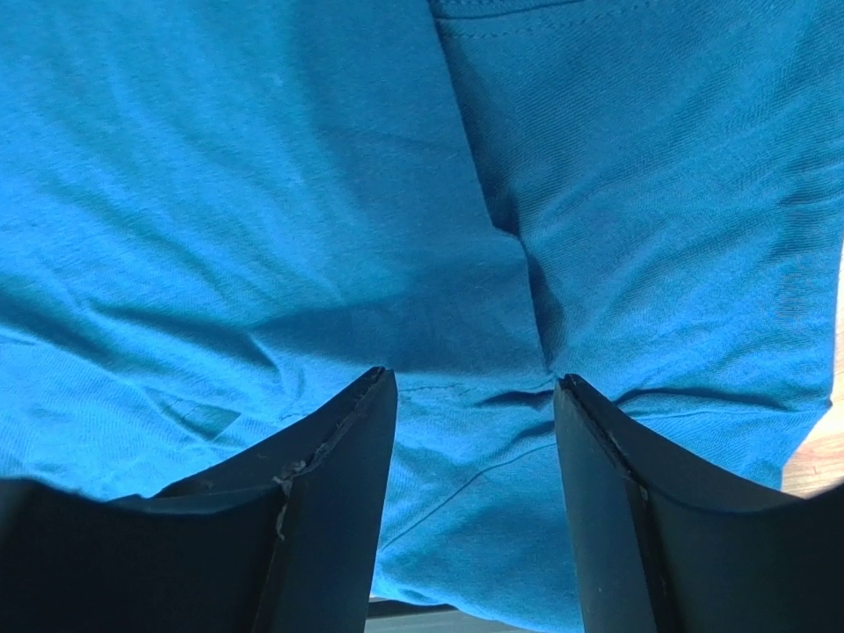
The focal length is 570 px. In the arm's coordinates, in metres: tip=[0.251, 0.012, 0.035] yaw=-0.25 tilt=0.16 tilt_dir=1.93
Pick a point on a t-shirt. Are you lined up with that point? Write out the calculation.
T-shirt: pixel (268, 194)
Going straight down, the gripper lands at: (479, 327)
Error right in the picture ≈ -0.053 m
Error up in the picture ≈ 0.040 m
Picture right, in the arm's axes = (cos(yaw), sin(yaw)) = (cos(-0.25), sin(-0.25)) = (0.969, -0.247)
Picture up, in the arm's axes = (-sin(yaw), cos(yaw)) = (0.247, 0.969)
Move = error right × picture right + error up × picture up = -0.053 × (0.969, -0.247) + 0.040 × (0.247, 0.969) = (-0.041, 0.052) m
New position = tip + move = (0.251, 0.012) + (-0.041, 0.052) = (0.210, 0.064) m
Length of the move = √((-0.041)² + 0.052²) = 0.066 m
Lined up (within 0.02 m)? 0.066 ≥ 0.02, so no
